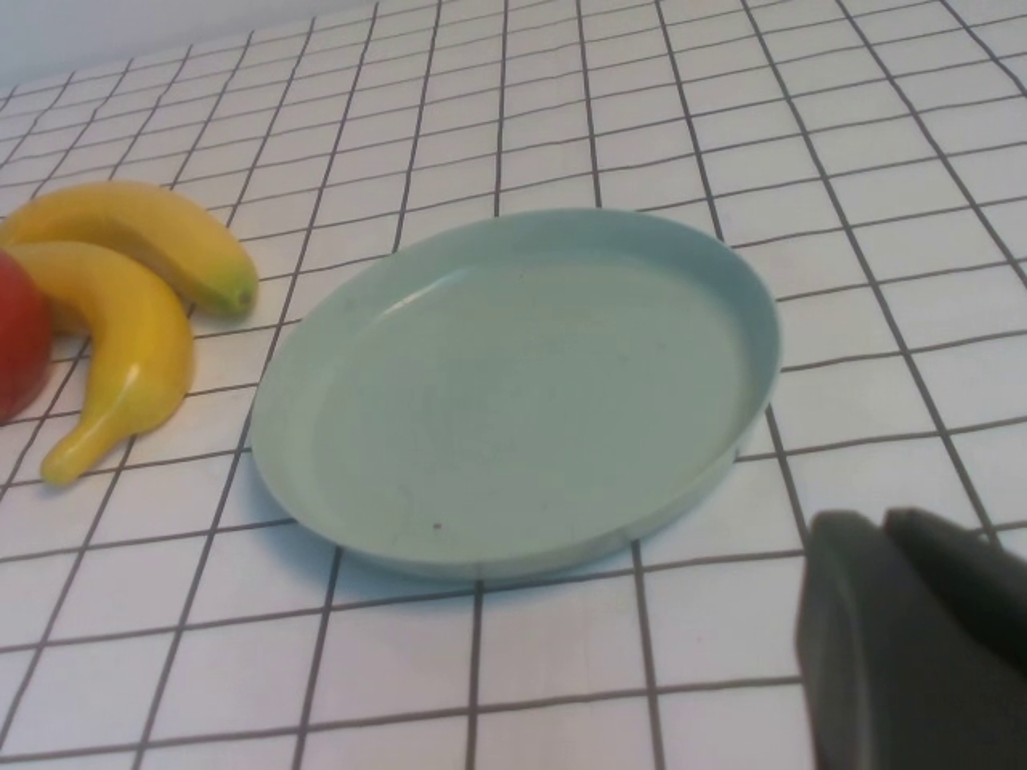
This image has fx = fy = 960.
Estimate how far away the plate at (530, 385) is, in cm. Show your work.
True span ≈ 18.0 cm
Opposite edges: (256, 461), (779, 330)
Apparent span = sqrt((779 - 256)^2 + (461 - 330)^2) = 539 px
Distance = focal length * true span / apparent span = 960 * 18.0 / 539 = 32.1 cm
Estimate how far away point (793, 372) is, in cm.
32.5
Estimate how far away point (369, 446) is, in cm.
33.6
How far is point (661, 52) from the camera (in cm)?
53.9
